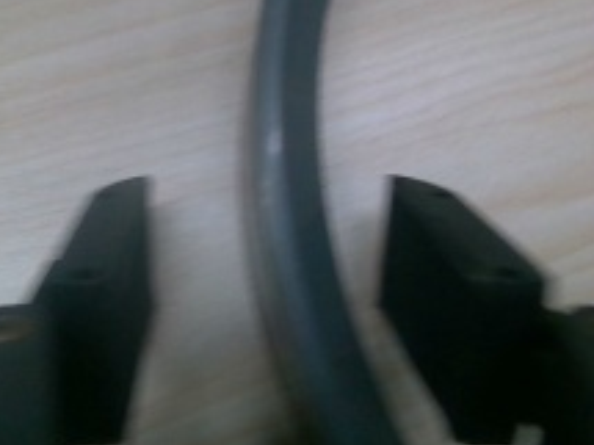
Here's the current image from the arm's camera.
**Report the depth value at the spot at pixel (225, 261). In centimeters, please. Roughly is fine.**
It's 11 cm away.

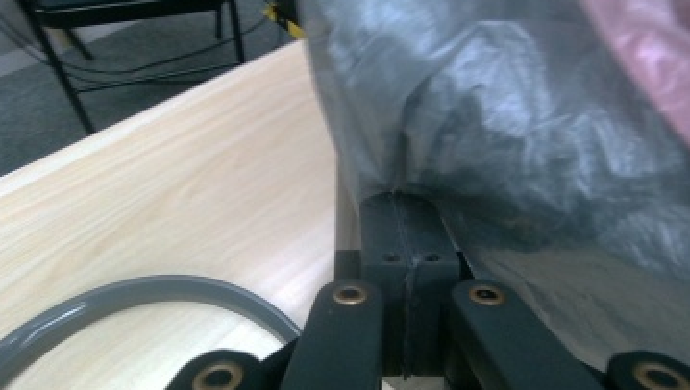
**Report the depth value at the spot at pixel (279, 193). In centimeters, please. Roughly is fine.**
It's 37 cm away.

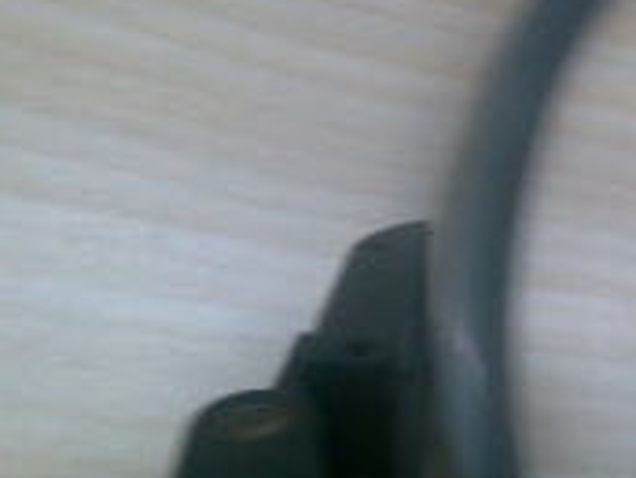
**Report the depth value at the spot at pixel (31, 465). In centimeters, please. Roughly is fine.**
It's 12 cm away.

